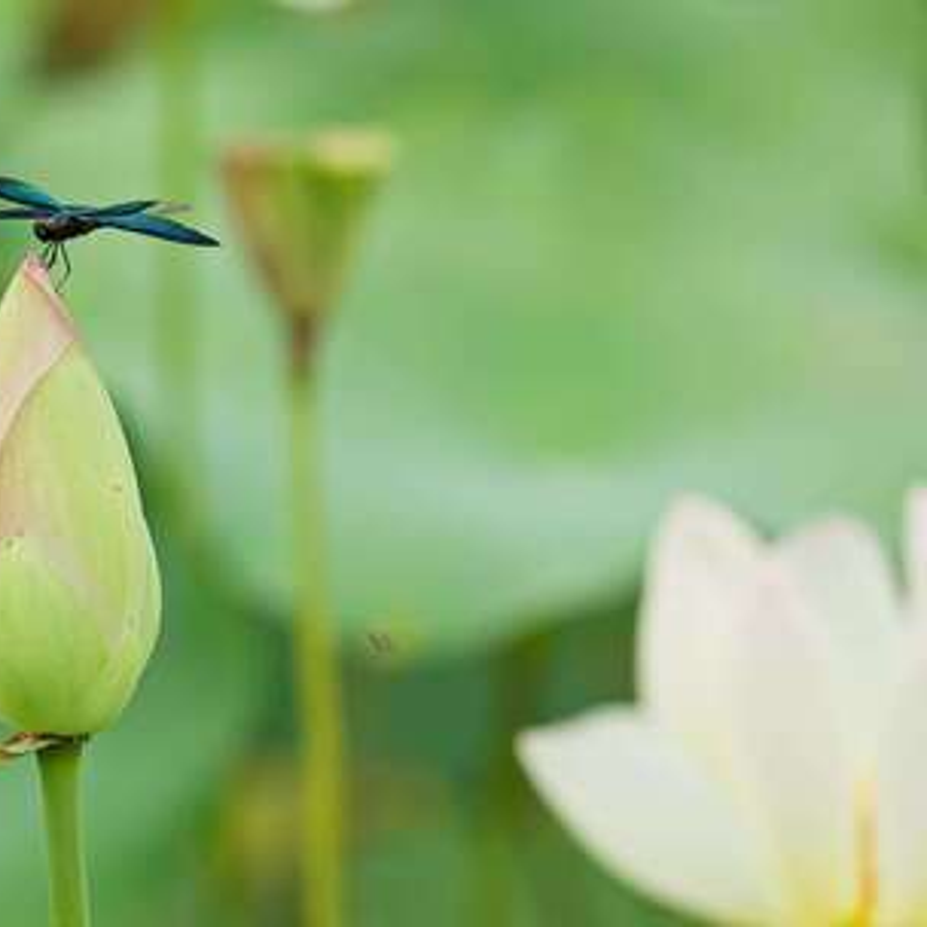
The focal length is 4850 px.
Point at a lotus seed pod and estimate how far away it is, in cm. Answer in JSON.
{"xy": [306, 211], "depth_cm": 147.2}
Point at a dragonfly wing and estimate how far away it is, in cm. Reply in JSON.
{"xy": [132, 208], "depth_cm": 101.9}
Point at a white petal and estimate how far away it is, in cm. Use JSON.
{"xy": [693, 620], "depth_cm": 125.9}
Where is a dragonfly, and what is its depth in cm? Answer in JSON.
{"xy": [71, 214], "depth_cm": 102.8}
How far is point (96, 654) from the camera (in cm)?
101.0
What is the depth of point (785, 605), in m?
1.242
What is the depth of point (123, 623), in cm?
101.3
